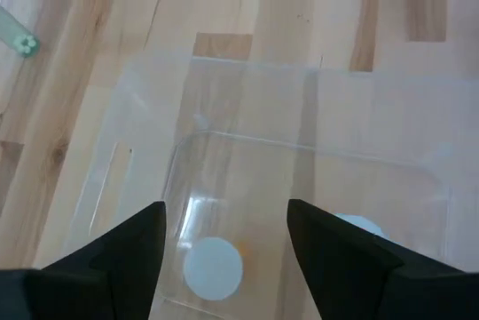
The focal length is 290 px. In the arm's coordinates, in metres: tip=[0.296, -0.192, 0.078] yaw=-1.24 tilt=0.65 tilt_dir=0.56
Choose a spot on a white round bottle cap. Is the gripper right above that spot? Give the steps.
White round bottle cap: pixel (212, 269)
Spot straight below the gripper: (236, 228)
Offset right in the picture: about -0.009 m
Offset up in the picture: about -0.022 m
Picture right, in the arm's axes = (cos(yaw), sin(yaw)) = (cos(-1.24), sin(-1.24)) = (0.325, -0.946)
Picture up, in the arm's axes = (-sin(yaw), cos(yaw)) = (0.946, 0.325)
Move = offset right * picture right + offset up * picture up = -0.009 * (0.325, -0.946) + (-0.022) * (0.946, 0.325) = (-0.024, 0.001) m
New position = tip + move = (0.296, -0.192) + (-0.024, 0.001) = (0.272, -0.191) m
Distance to move = sqrt((-0.024)^2 + 0.001^2) = 0.024 m
Lined up (within 0.02 m)? 0.024 >= 0.02, so no
